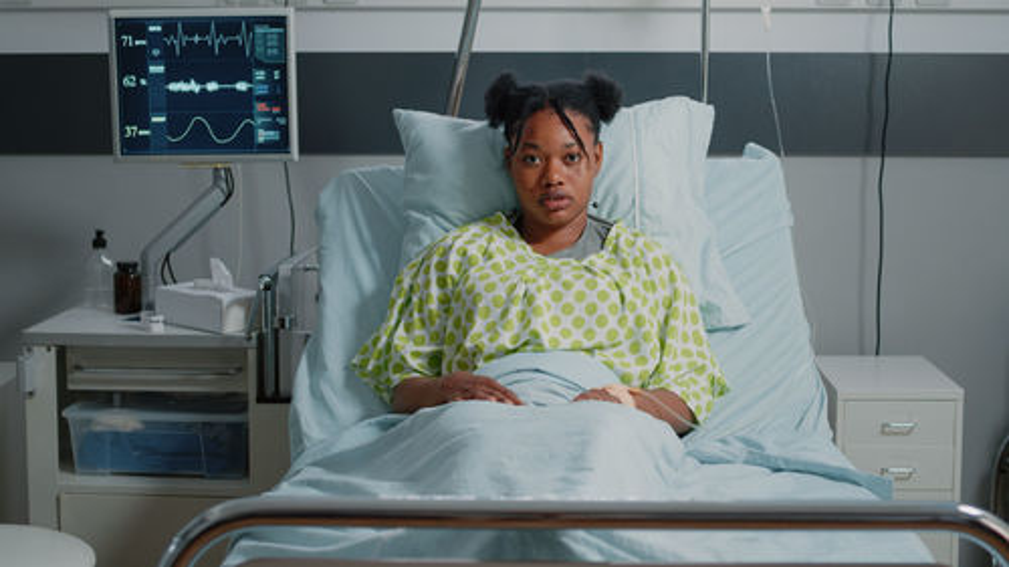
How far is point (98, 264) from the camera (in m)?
2.984
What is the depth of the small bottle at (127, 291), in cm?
284.2
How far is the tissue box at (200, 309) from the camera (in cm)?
267.0
